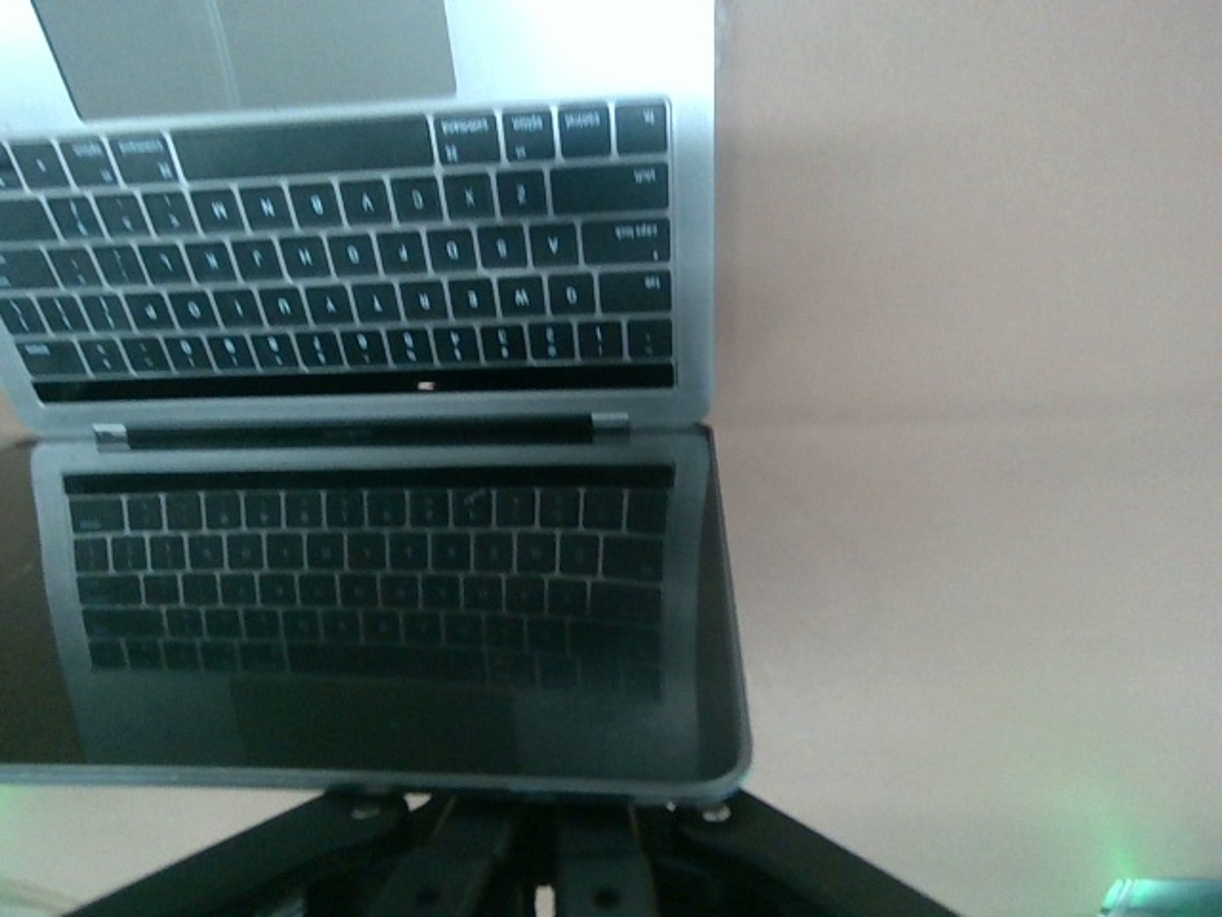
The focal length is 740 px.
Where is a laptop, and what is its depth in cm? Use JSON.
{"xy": [363, 497], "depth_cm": 26.2}
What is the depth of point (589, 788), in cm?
11.4
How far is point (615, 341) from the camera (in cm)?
28.3
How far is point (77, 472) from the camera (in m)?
0.29
